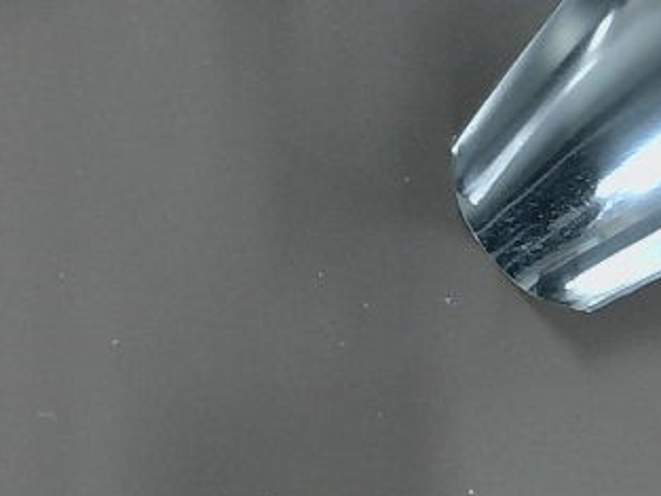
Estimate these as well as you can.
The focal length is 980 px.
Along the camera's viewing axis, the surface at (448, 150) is 0.330 m out.
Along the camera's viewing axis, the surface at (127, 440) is 0.341 m out.
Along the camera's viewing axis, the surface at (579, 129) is 0.301 m out.
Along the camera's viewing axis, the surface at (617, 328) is 0.315 m out.
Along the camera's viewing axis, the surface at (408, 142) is 0.333 m out.
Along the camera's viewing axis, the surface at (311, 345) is 0.333 m out.
